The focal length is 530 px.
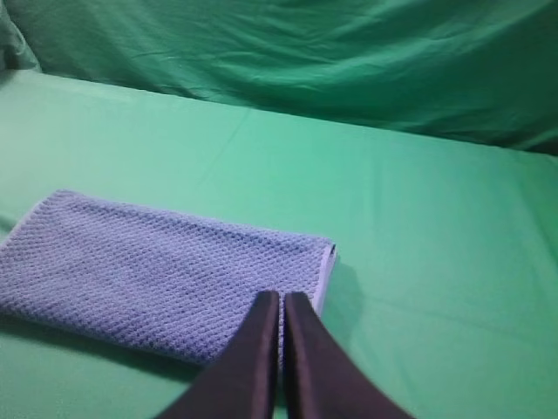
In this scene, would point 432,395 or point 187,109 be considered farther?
point 187,109

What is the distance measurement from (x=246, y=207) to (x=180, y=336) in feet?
0.833

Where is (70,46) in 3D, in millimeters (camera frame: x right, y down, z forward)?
(-420, -376, 1128)

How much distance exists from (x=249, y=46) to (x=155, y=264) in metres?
0.557

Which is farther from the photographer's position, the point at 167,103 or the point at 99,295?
the point at 167,103

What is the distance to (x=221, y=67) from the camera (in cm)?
103.9

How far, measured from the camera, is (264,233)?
631mm

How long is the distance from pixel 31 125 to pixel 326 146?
1.617ft

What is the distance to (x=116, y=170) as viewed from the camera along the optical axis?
79.4 cm

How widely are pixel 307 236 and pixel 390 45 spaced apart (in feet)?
1.504

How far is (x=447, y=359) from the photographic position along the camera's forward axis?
0.532 metres

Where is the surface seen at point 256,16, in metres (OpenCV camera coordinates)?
(-0.023, -0.373, 0.954)

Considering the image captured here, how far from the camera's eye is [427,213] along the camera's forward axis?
0.716m

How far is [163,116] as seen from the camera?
926 mm

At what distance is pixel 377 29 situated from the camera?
0.898 meters

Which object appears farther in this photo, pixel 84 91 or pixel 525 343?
pixel 84 91

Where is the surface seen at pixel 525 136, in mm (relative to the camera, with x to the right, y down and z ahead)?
(445, -154, 931)

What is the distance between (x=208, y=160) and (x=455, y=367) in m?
0.467

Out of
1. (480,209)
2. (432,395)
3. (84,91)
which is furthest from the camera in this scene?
(84,91)

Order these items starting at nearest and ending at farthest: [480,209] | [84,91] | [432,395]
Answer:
[432,395] → [480,209] → [84,91]

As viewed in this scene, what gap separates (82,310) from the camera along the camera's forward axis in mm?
540

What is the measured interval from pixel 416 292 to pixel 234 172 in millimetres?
327

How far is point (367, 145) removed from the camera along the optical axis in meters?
0.850
